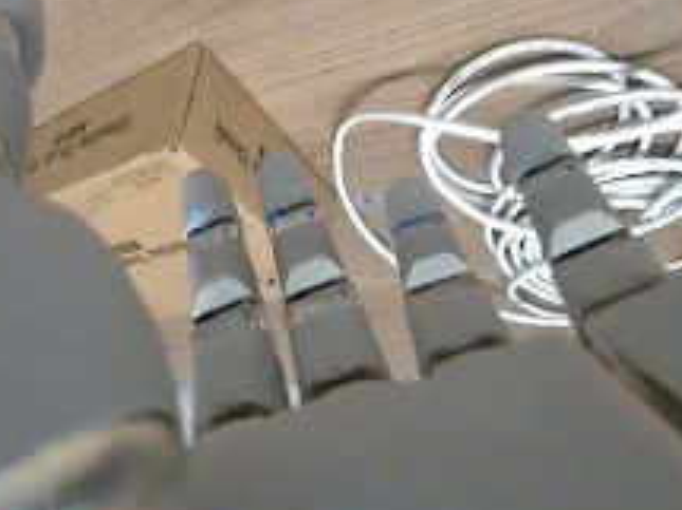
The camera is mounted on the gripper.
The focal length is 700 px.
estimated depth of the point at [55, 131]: 17 inches.
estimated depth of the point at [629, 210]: 17 inches.
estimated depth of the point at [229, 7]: 14 inches.
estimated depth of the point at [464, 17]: 14 inches.
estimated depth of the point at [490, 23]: 14 inches.
